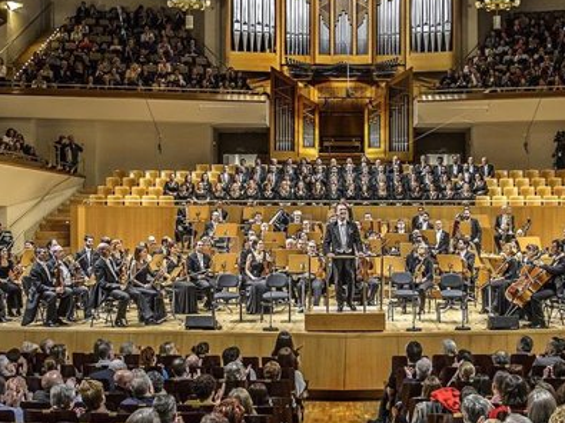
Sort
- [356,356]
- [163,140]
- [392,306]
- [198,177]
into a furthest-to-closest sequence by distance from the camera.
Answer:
[163,140] > [198,177] > [392,306] > [356,356]

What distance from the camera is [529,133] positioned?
2318 centimetres

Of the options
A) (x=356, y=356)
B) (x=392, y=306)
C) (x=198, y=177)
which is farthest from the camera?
(x=198, y=177)

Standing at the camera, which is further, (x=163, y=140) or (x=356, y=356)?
(x=163, y=140)

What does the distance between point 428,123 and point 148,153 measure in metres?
6.75

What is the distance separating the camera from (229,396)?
5562 mm

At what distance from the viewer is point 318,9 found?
23591 millimetres

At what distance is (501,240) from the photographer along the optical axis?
15.5 meters

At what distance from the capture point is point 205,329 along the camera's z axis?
11.3 metres

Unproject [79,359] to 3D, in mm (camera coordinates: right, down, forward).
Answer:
(-1783, 1305, 8814)

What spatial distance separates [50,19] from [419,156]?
9.88 meters

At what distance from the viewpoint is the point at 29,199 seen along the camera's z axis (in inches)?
789

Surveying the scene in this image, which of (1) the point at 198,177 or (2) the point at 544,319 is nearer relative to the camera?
(2) the point at 544,319

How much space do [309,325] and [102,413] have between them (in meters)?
5.68

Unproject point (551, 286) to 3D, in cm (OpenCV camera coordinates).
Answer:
(324, 90, 1171)

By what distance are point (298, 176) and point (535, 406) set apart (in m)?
14.2

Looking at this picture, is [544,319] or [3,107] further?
[3,107]

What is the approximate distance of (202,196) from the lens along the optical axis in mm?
18582

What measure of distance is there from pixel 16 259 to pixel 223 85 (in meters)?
9.47

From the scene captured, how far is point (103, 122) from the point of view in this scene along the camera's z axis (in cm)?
2356

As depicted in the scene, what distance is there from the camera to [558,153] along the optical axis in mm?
21427

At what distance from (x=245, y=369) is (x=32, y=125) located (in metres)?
16.4

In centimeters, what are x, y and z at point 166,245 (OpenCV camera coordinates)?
(-153, 45, 1325)
